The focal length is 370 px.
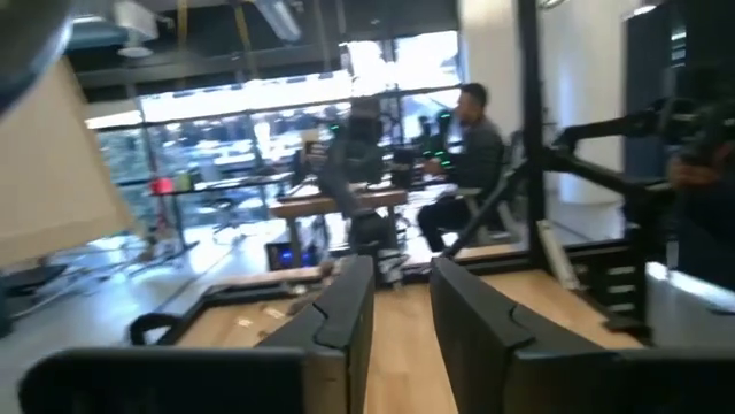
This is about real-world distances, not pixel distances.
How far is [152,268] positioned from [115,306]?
39.34 inches

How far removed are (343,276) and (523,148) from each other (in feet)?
2.501

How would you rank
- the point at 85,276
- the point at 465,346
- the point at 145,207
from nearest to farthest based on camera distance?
the point at 465,346, the point at 85,276, the point at 145,207

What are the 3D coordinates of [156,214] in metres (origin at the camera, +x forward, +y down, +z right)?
(4.429, 0.042, -2.555)

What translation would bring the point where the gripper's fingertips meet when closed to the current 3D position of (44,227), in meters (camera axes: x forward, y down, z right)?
(0.118, -0.009, -0.212)

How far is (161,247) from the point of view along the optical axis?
13.841 feet

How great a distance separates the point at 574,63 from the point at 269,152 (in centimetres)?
337.1

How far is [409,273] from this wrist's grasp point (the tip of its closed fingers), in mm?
729

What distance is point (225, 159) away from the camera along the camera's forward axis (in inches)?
174.20

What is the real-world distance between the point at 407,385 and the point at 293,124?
13.685 feet

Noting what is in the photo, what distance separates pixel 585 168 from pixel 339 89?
3.772m

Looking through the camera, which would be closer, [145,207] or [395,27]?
[395,27]

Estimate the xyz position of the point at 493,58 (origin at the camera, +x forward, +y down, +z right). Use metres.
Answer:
(3.918, -1.616, 1.304)

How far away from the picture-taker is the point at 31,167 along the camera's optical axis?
22.9 cm

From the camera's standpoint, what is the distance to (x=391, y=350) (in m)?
0.582

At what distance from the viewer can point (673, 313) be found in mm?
2126

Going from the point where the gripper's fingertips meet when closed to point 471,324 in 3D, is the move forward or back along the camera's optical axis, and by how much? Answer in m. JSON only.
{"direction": "back", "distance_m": 0.036}

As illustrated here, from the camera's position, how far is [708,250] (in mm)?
2210

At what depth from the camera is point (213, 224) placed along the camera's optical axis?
4.485 metres

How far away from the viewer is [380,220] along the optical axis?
0.810 metres

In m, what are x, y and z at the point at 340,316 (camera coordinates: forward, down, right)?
(0.069, 0.020, -0.005)

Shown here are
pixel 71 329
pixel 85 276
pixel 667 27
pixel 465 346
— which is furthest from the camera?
pixel 85 276

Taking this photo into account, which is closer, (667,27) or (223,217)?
(667,27)

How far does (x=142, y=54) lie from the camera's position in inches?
170.30

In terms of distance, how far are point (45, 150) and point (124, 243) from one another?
4.768 metres

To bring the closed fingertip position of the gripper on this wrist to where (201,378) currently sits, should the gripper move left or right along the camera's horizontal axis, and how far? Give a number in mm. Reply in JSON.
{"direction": "left", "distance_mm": 26}

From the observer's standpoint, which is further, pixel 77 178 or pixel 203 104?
pixel 203 104
